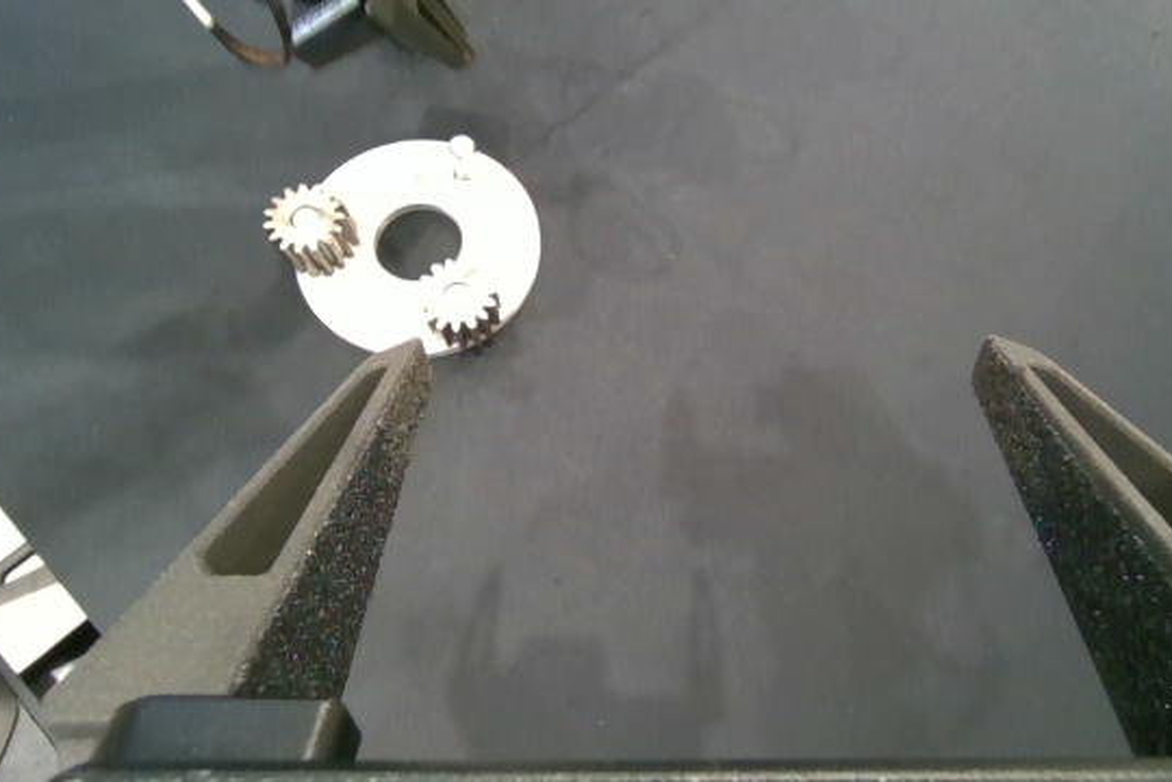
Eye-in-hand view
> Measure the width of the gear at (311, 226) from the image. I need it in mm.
48 mm.
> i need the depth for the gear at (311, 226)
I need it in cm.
38.4 cm.
